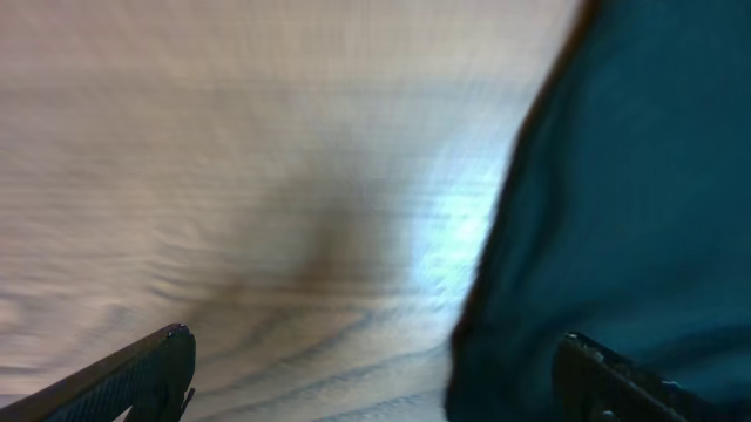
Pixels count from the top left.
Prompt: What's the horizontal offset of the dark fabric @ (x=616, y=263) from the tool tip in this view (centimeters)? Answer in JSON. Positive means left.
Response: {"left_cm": -9.2}

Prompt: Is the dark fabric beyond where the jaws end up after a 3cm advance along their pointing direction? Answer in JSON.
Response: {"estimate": true}

